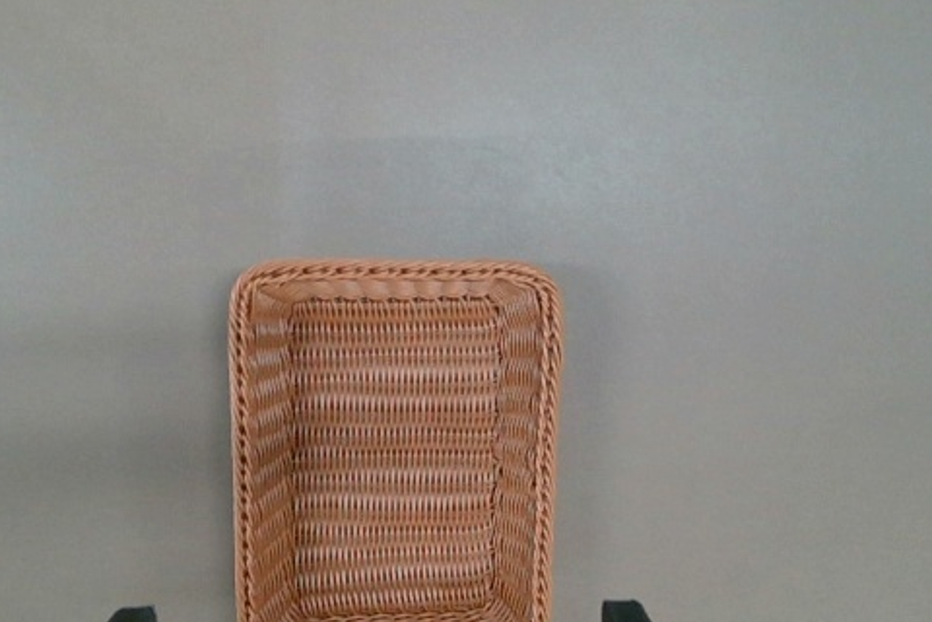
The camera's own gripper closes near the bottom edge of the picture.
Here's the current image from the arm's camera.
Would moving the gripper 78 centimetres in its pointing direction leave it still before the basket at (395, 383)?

no

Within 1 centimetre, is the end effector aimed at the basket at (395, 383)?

no

